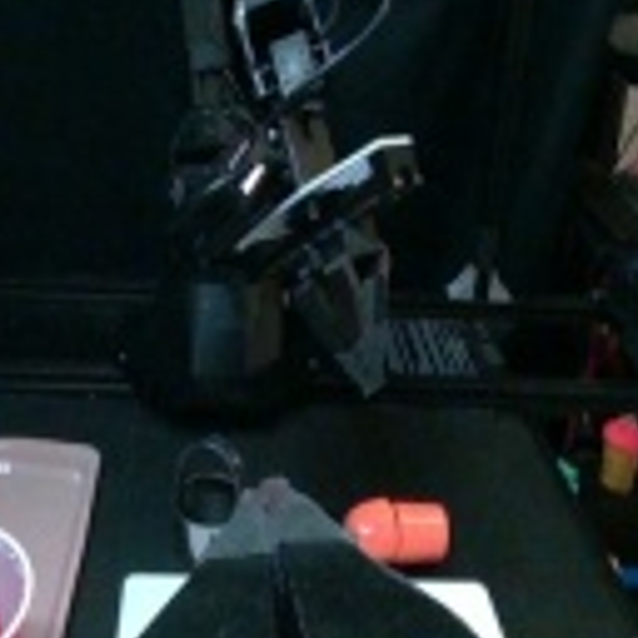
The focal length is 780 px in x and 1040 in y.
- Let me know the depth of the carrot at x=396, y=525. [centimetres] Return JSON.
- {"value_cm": 59.4}
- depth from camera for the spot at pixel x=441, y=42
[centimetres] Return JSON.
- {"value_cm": 89.9}
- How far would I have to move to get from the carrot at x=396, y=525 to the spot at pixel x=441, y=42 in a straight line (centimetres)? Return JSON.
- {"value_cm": 46.7}
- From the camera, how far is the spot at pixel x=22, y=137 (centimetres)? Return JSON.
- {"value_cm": 91.7}
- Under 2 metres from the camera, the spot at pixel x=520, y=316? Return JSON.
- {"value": true}
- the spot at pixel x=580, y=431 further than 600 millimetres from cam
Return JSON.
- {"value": true}
